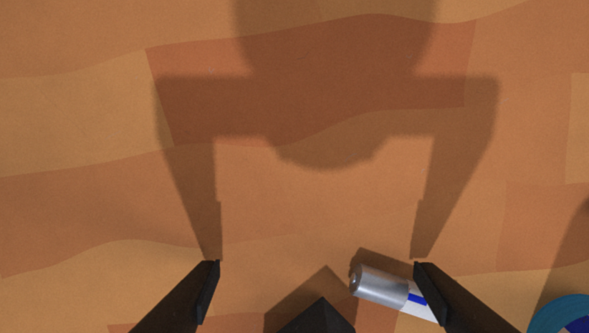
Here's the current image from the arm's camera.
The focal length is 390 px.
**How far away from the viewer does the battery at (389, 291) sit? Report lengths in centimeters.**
Its depth is about 16.7 cm.

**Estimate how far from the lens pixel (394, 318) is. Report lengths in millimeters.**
Roughly 186 mm from the viewpoint.

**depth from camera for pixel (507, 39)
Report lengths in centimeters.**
About 15.4 cm.

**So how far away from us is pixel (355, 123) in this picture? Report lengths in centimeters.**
I'd say 16.2 cm.

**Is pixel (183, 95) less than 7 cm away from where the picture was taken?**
No.

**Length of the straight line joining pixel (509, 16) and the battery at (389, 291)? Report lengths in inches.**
Looks like 4.8 in.

